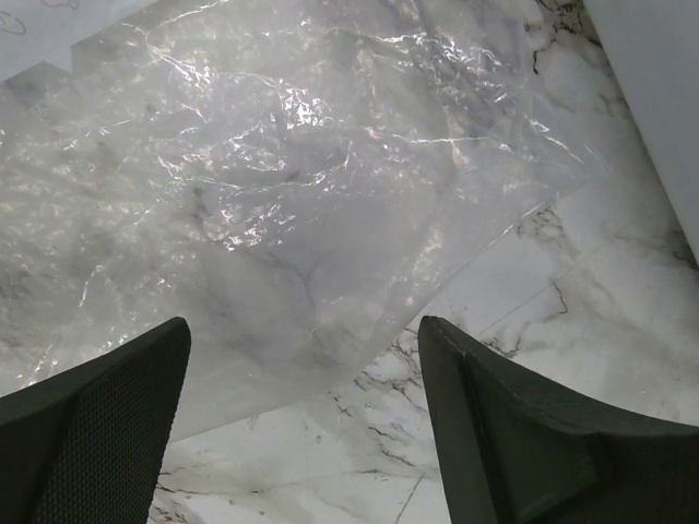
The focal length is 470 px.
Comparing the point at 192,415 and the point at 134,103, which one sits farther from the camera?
the point at 192,415

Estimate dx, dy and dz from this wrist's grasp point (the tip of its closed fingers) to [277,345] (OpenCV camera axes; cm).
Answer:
(-1.5, 1.4, 4.4)

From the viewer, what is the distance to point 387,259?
0.620 ft

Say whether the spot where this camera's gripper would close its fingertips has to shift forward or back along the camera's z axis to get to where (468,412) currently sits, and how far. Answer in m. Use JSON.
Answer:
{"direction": "back", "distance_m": 0.046}

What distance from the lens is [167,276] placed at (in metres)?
0.180

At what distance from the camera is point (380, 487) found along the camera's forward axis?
0.215 meters

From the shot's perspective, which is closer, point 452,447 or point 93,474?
point 93,474

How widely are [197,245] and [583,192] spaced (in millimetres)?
153

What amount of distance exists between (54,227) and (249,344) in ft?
0.282

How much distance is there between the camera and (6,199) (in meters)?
0.166

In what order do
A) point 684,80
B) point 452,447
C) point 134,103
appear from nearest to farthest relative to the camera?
point 452,447 → point 684,80 → point 134,103

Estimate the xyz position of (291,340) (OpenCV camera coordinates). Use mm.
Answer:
(-24, 32, 192)

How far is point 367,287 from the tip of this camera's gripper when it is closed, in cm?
4.9

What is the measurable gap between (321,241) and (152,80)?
0.084 m

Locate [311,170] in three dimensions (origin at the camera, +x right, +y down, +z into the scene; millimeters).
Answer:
(-14, -34, 177)

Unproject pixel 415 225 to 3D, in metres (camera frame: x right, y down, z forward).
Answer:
(0.026, -0.014, 0.187)

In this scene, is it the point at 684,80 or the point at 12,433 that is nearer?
the point at 12,433

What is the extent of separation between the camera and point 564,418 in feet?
0.235

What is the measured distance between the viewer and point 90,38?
6.19 inches

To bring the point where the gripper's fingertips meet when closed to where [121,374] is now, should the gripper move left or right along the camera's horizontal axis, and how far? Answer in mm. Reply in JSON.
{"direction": "left", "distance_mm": 33}

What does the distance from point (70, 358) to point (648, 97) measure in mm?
232

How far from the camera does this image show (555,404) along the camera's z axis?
0.266ft

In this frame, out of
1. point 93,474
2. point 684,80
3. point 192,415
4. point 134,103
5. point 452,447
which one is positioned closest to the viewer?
point 93,474

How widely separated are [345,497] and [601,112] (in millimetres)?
194

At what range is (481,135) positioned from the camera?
18.2 cm

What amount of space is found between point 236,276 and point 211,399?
5.4 cm

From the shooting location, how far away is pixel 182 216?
17.5cm
